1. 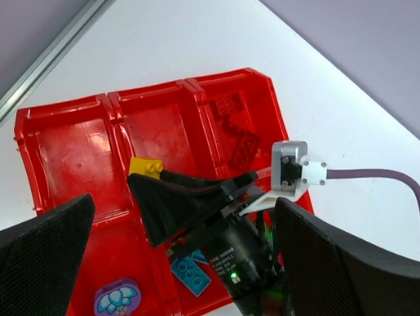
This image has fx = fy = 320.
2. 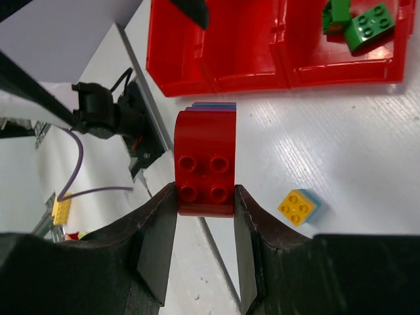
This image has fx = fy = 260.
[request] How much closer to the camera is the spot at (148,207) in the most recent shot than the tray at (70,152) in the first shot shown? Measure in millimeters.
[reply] 349
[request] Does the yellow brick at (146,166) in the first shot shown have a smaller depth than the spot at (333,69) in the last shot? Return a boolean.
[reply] False
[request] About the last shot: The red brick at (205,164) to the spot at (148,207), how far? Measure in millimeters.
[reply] 39
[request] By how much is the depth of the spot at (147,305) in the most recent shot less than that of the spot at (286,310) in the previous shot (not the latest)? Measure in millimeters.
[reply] 152
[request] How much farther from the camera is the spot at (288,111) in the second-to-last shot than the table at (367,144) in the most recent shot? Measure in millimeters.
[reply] 294
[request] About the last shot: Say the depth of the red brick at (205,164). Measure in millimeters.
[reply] 133
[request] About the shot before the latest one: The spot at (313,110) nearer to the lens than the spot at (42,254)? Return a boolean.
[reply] False
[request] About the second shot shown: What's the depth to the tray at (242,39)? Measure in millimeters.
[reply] 407
